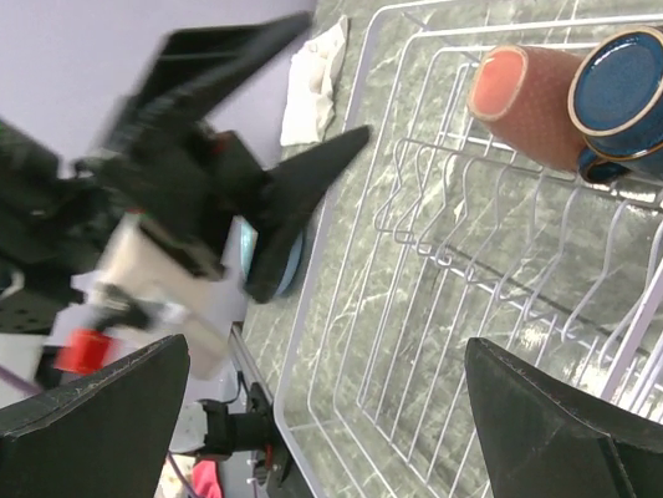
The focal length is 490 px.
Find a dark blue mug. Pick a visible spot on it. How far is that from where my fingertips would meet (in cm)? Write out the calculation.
Where the fingertips would meet: pixel (323, 347), depth ≈ 14.9 cm
Dark blue mug: pixel (648, 105), depth ≈ 21.3 cm
Forward = object depth - fingertip depth = 21.3 - 14.9 = 6.4 cm
Right of the fingertips ≈ 14.1 cm
Down from the fingertips ≈ -9.8 cm
Total distance = √(forward² + right² + down²) = √(6.4² + 14.1² + (-9.8)²) = 18.3 cm
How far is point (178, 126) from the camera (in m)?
0.226
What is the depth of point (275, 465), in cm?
77.4
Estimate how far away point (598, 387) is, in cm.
32.9
